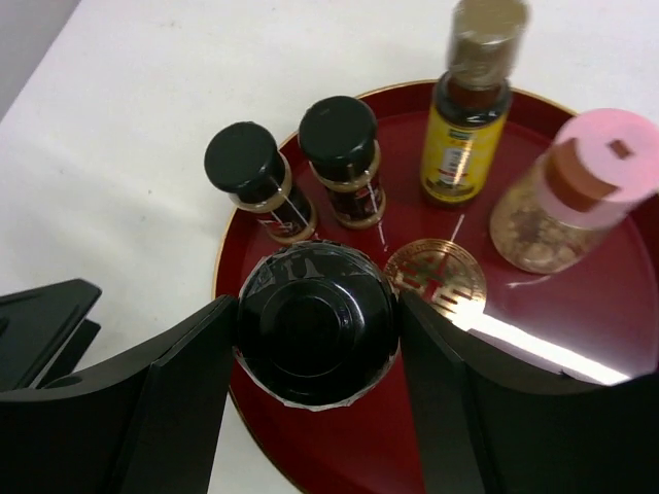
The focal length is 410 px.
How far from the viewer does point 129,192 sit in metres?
0.348

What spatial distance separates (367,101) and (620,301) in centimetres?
22.0

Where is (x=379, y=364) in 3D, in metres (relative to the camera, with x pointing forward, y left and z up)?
(0.133, -0.016, -0.038)

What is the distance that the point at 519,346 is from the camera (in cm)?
26.0

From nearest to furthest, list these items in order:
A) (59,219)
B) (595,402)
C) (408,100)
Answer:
(595,402)
(408,100)
(59,219)

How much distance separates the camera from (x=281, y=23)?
0.370 metres

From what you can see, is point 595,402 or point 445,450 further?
point 445,450

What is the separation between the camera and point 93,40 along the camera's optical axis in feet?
1.342

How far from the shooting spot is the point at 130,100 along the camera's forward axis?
1.238 ft

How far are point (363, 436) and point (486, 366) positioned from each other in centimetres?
20.6

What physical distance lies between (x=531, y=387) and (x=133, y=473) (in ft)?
0.232

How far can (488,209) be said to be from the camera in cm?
28.8

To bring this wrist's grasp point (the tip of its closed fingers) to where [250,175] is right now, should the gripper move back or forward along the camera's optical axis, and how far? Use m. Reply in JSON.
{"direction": "forward", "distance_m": 0.058}

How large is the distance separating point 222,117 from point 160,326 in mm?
183

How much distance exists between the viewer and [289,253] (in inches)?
5.62

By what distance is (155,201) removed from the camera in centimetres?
34.1

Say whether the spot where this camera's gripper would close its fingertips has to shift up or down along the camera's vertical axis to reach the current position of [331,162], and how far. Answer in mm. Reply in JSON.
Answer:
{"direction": "up", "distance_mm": 64}

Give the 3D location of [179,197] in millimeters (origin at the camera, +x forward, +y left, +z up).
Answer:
(338, 127, 45)

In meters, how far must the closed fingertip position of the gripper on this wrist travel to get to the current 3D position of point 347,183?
0.099

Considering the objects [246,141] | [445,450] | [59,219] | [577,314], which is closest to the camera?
[445,450]

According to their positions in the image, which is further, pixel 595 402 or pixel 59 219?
pixel 59 219

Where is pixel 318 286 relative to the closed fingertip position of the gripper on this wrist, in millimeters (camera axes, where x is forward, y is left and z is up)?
(-22, -1, 8)

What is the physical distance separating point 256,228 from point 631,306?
25.8 centimetres

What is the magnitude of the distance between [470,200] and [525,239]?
5.3cm

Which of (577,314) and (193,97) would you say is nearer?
(577,314)

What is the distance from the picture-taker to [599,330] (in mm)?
254

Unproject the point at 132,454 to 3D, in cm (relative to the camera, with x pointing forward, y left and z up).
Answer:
(7.2, 3.6, -3.6)
